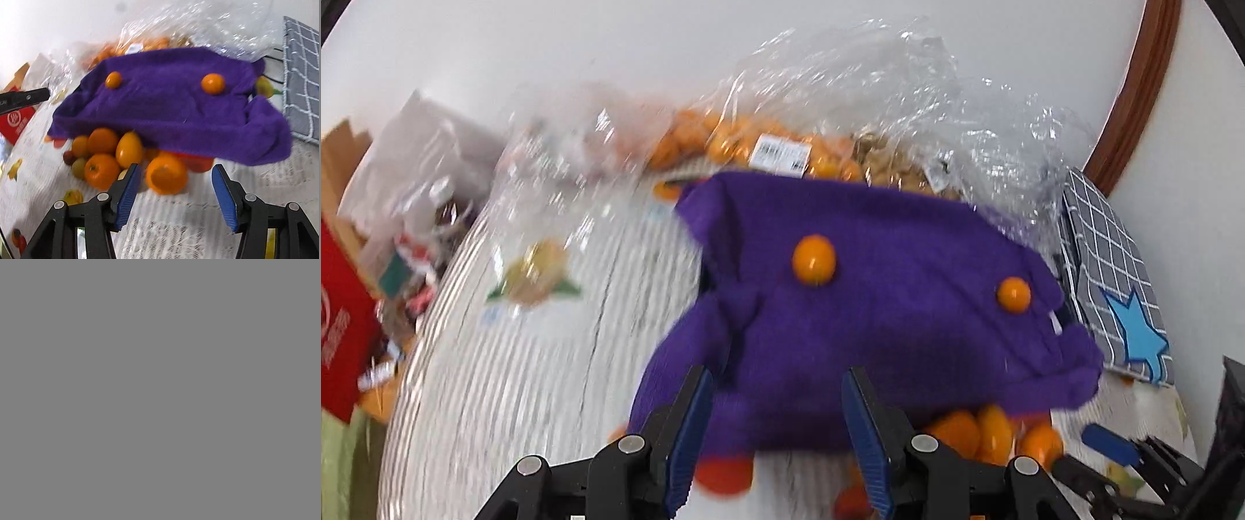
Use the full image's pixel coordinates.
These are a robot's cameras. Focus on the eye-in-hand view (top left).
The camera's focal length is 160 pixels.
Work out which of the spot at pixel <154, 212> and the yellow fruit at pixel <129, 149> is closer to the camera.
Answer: The spot at pixel <154, 212> is nearer the lens.
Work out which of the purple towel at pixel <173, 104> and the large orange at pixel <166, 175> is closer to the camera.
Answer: The large orange is nearer the lens.
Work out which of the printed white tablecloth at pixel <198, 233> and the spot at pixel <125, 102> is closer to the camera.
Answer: The printed white tablecloth at pixel <198, 233> is nearer the lens.
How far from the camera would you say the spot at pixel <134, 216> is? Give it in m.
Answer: It's 0.140 m away.
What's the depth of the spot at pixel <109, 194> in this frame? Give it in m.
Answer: 0.078 m, roughly.
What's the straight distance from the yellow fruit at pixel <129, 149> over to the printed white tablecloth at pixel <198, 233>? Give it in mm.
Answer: roughly 109 mm
